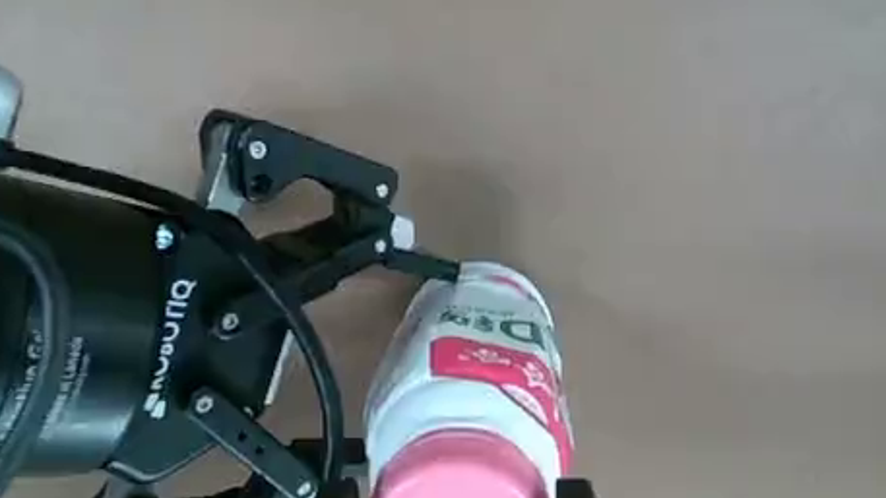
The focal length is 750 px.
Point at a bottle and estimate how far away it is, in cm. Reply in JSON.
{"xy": [468, 415], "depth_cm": 16.4}
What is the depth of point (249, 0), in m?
0.33
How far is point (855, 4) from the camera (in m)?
0.33
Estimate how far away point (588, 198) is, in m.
0.34
